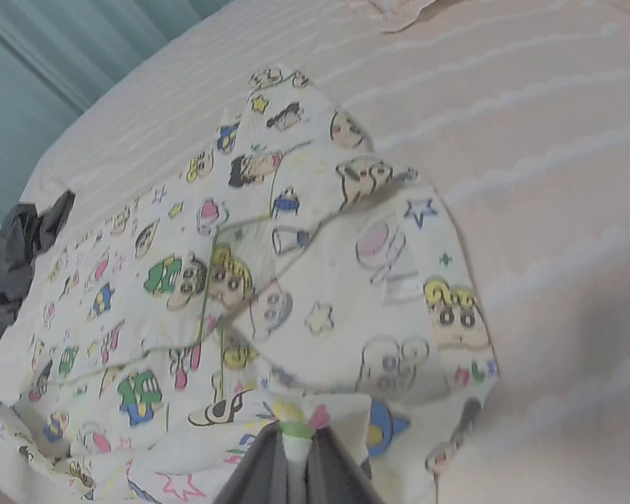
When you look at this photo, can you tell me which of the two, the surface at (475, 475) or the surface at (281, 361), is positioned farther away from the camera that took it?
The surface at (281, 361)
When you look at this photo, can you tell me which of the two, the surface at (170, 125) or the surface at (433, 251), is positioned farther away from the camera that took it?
The surface at (170, 125)
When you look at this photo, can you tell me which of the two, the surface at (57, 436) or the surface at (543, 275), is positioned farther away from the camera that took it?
The surface at (57, 436)
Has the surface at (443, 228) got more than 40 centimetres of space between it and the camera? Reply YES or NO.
NO
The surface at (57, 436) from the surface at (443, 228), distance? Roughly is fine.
44 centimetres
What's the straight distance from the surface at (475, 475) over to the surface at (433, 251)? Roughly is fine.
13 centimetres
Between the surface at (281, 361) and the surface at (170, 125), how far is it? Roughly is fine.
48 centimetres
